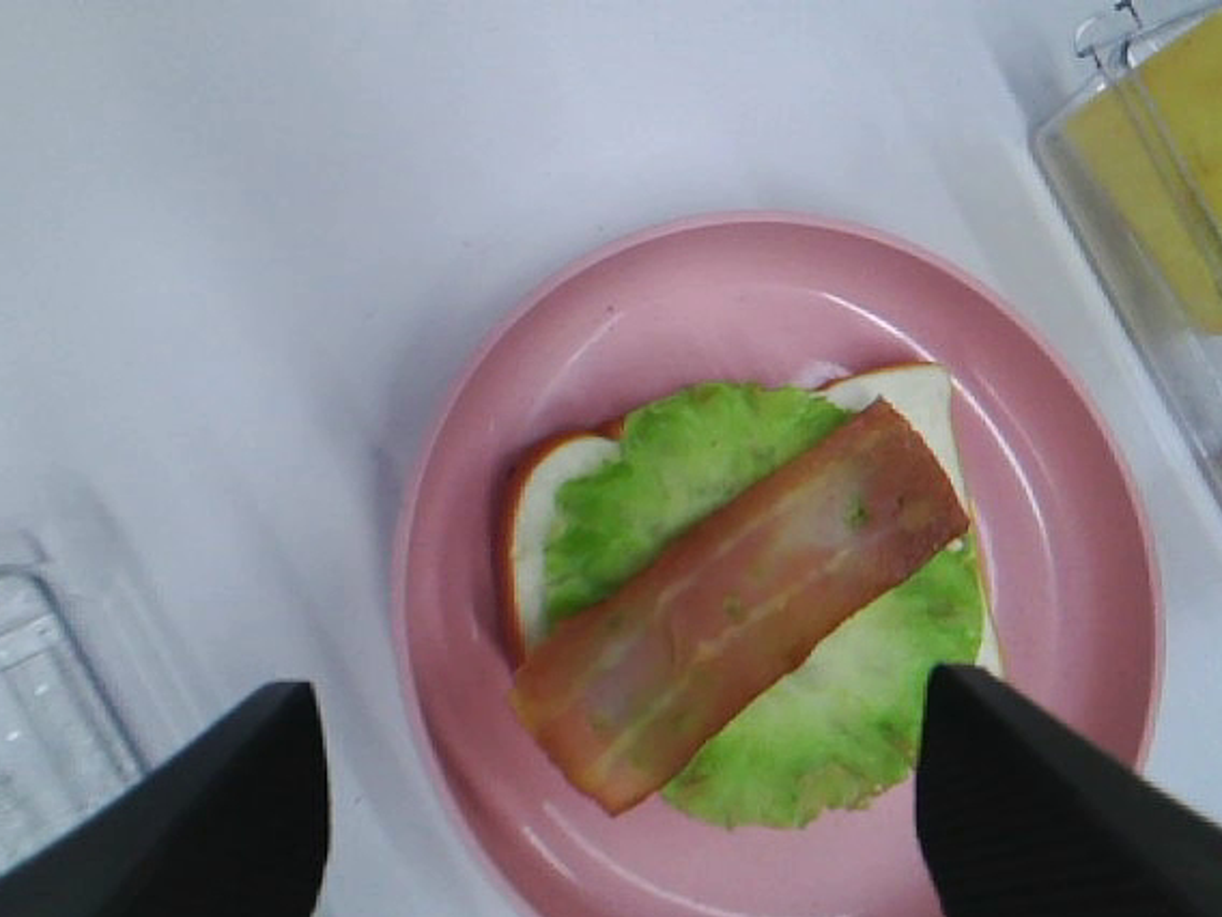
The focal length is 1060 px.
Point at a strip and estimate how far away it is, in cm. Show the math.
Pixel: (642, 676)
Opposite edges: (551, 755), (923, 441)
Size in pixels = √((923 - 551)² + (755 - 441)²) = 487 px
Physical size ≈ 12.4 cm
Depth = focal length · physical size / size in pixels = 1060 · 12.4 / 487 = 27.0 cm
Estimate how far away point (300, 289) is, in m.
0.290
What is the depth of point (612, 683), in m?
0.260
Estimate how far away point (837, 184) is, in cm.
33.2
